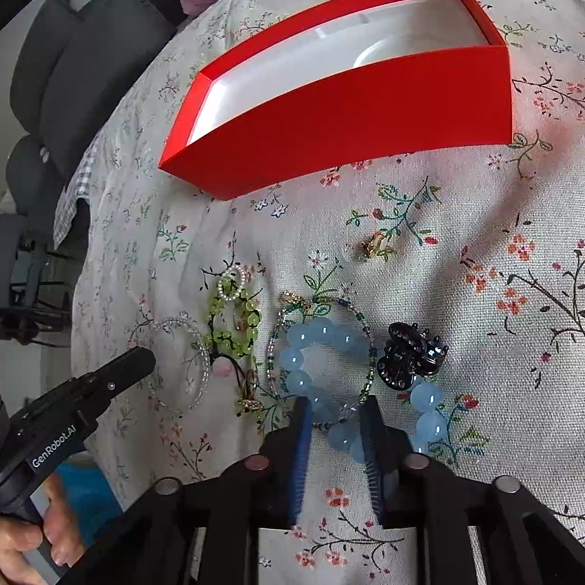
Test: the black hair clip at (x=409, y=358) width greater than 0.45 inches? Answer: yes
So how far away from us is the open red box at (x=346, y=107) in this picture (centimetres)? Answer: Depth: 9.6 centimetres.
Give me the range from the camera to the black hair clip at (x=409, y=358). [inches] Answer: 4.2 inches or so.
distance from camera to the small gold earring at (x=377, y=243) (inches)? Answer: The depth is 4.7 inches.
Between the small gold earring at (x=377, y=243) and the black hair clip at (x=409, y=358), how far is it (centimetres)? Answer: approx 4.9 centimetres
